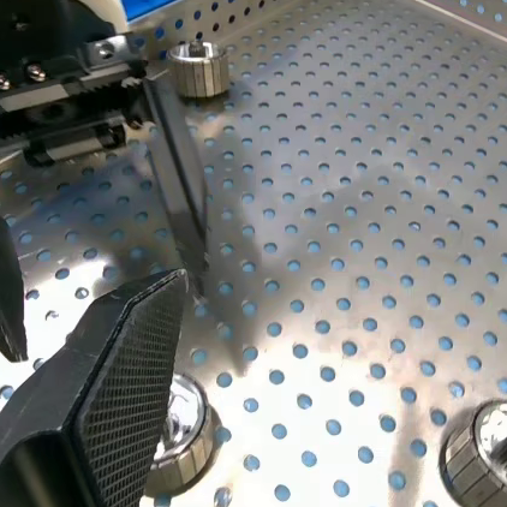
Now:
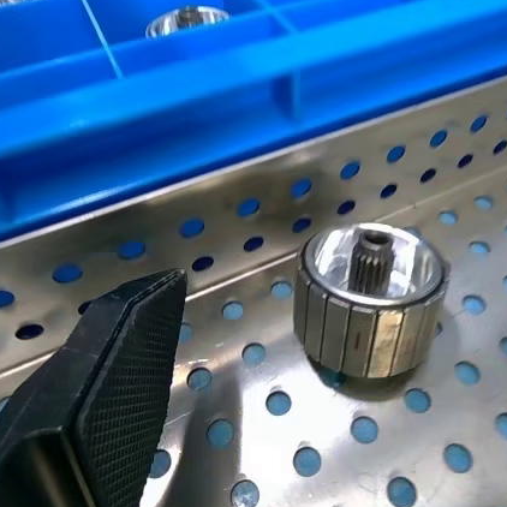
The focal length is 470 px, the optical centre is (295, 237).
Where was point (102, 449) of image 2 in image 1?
on the gripper
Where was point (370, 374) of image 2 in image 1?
[206, 95]
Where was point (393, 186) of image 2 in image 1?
[200, 34]
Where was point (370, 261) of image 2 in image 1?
[195, 50]
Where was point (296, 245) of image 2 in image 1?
[163, 66]
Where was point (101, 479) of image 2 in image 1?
on the gripper
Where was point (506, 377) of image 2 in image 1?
[260, 93]
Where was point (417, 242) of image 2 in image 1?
[213, 45]
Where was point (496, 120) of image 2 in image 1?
out of view
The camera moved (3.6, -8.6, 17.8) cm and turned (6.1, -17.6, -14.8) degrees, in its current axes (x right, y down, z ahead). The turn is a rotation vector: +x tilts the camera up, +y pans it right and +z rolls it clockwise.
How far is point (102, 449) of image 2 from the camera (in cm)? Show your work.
Match in image 1: it moves with the camera, so can't triangulate
Depth by eye ≈ 6.1 cm
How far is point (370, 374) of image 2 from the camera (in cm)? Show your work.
Match in image 1: (206, 95)
Lens distortion: small
With the camera's turn undone = (206, 95) rotated by (-6.1, 17.6, 14.8) degrees = (383, 149)
Parallax in y = 149 - 374 = -225 px
Pixels from centre = 149 - 237 = -88 px
Depth = (focal length · move down - pixels from centre · move ahead) / parallax = (470 · (-8.6) - (-88) · 17.8) / (-225) = (-4042 - (-1566.4)) / (-225) = -2475.6 / (-225) = 11.0 cm
